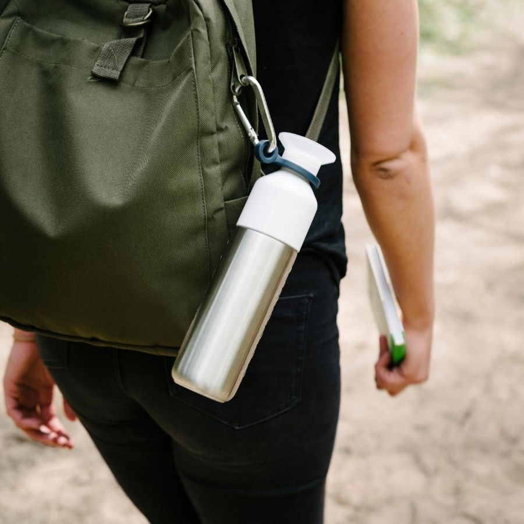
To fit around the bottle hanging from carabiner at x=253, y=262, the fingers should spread 0.060 meters.
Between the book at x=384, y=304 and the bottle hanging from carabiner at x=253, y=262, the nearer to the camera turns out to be the bottle hanging from carabiner.
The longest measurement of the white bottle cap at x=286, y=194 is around 0.094 meters.
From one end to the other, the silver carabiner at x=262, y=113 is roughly 0.074 meters.
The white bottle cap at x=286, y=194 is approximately 0.058 meters in width.
